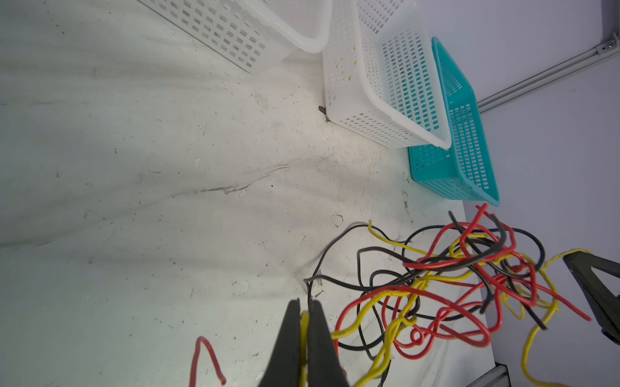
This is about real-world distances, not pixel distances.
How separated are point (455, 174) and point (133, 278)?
0.49 meters

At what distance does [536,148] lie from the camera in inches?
24.76

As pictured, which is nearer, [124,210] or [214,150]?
[124,210]

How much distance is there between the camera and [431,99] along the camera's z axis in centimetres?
43.7

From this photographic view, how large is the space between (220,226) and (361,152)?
28.5 cm

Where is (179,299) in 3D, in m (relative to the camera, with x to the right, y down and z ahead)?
(-0.108, 0.088, 0.190)

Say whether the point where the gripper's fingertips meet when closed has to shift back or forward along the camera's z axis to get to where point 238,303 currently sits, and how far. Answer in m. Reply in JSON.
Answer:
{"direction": "forward", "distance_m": 0.124}

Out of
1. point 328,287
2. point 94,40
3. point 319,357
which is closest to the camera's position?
point 319,357

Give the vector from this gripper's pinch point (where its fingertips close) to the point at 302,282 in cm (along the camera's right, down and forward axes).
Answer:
(-0.2, 5.4, 17.3)

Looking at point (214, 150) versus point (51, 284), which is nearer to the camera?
point (51, 284)

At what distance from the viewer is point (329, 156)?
1.148 ft

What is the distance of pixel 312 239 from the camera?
0.29 metres

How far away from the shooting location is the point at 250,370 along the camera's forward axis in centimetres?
20.9

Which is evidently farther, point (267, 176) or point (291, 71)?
point (291, 71)

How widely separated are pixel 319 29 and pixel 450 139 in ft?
1.04

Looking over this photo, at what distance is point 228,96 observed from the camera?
0.870ft

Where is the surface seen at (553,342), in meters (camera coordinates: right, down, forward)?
(0.613, 0.348, 0.536)

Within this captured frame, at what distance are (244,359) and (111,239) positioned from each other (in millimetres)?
153

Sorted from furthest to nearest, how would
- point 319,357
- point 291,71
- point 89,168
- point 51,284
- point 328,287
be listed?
point 291,71 > point 328,287 > point 89,168 > point 51,284 > point 319,357

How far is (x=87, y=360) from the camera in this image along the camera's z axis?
15.0 centimetres

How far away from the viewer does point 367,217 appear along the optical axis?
37.2cm

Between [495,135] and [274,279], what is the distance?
0.85 m

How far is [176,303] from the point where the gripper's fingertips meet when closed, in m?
0.15

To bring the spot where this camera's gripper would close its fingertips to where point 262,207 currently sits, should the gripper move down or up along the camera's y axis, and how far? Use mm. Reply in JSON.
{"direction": "up", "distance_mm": 32}

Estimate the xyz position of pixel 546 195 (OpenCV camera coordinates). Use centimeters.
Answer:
(65.9, 1.3, 59.3)

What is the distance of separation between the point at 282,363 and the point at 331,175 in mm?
293

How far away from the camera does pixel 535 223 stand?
60.1 cm
